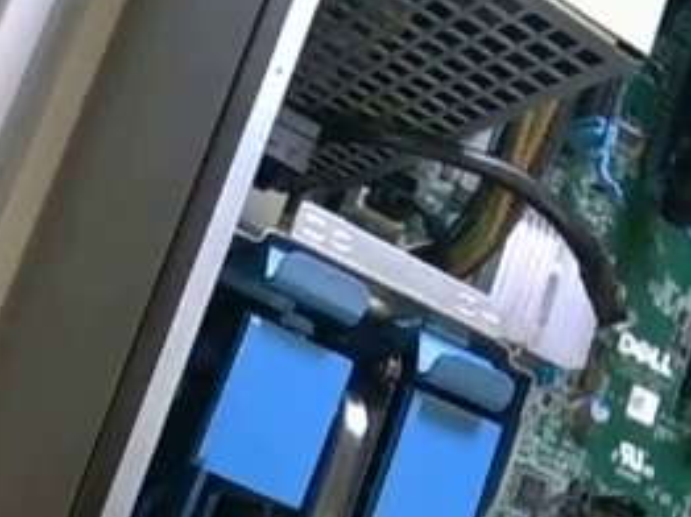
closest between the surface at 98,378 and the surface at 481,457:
surface at 98,378
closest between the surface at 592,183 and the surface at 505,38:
surface at 505,38
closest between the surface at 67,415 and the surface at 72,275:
surface at 67,415
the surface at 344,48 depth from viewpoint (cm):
22.9
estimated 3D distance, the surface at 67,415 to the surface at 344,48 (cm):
10.4
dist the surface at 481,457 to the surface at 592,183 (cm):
21.7
